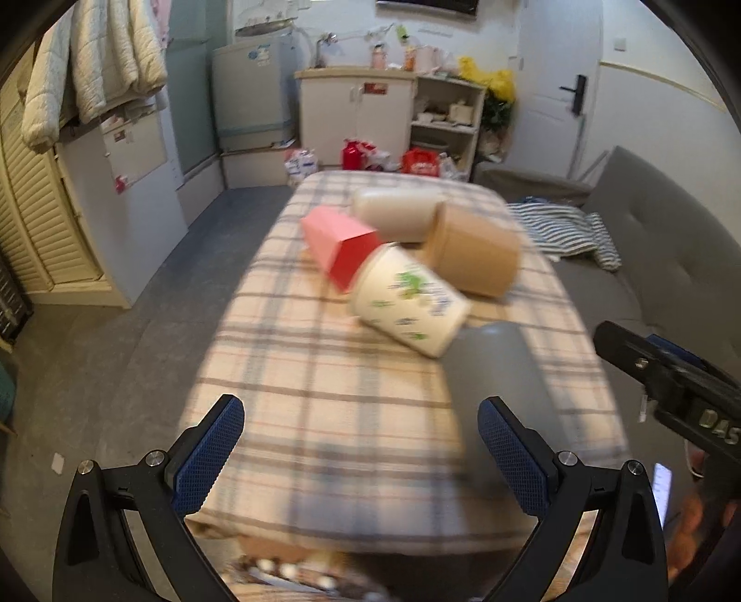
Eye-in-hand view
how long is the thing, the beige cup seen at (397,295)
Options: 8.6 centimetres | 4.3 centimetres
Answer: 8.6 centimetres
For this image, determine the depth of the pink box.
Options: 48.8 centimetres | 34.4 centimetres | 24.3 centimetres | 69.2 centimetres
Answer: 24.3 centimetres
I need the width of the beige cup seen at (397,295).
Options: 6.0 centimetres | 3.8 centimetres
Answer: 6.0 centimetres
